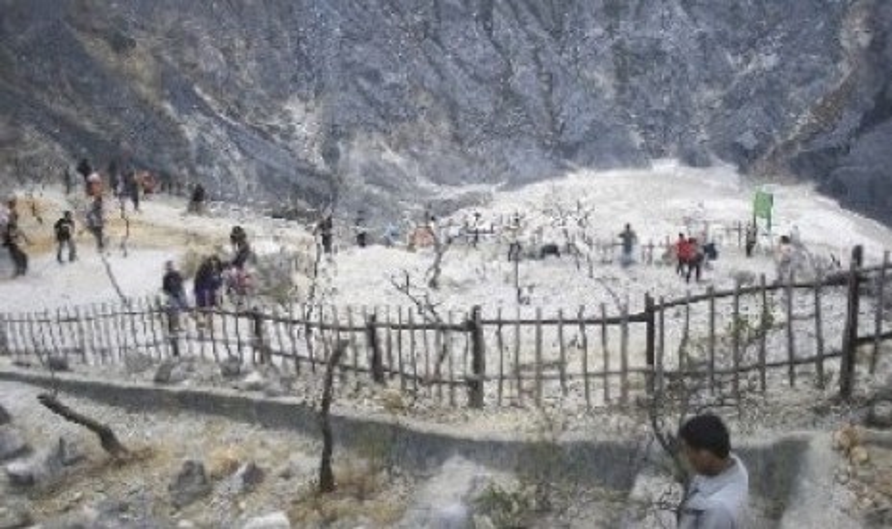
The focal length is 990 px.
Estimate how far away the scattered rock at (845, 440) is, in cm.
749.6
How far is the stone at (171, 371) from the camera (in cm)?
1189.8
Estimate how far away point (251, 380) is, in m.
11.164
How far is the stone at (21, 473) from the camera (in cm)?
1026.6
